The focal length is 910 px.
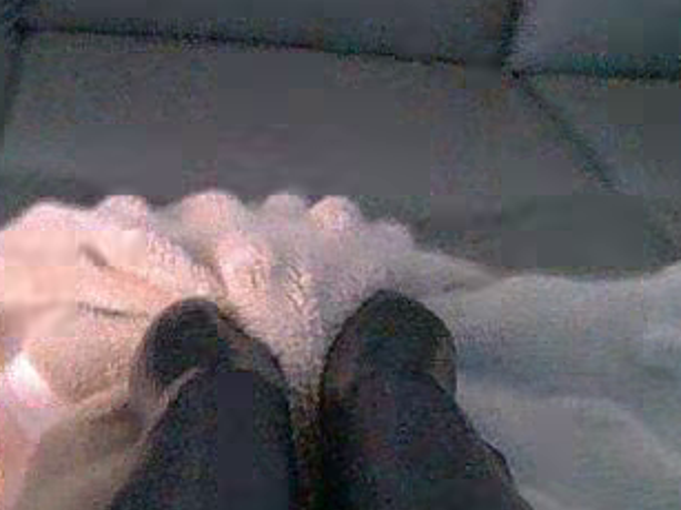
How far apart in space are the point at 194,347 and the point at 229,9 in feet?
3.143

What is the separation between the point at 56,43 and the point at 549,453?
94.0 centimetres

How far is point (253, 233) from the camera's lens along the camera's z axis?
0.116 meters

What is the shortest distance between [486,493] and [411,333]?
2.6 centimetres

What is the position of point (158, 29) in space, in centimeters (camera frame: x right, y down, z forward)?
(-20.3, -25.0, 99.5)

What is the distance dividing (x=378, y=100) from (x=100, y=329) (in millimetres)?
896

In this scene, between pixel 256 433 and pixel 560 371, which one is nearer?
pixel 256 433

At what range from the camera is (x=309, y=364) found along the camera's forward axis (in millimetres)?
95

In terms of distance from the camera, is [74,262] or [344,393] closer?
[344,393]

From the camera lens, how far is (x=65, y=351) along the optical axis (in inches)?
4.55

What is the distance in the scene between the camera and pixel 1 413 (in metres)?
0.111

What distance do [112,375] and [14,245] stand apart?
36 mm

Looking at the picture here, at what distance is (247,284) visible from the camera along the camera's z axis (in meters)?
0.103

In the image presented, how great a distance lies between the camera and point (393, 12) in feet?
3.456

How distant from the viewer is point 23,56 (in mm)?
925

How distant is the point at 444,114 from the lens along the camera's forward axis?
99.9cm

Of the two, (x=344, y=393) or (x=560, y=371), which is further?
(x=560, y=371)

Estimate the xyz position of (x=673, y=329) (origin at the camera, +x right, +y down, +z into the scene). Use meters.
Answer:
(0.051, 0.012, 0.147)

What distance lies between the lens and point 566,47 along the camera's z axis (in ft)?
3.620

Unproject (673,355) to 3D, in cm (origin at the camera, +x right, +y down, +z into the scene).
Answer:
(5.0, 1.6, 14.4)

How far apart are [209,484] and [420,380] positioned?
0.98 inches
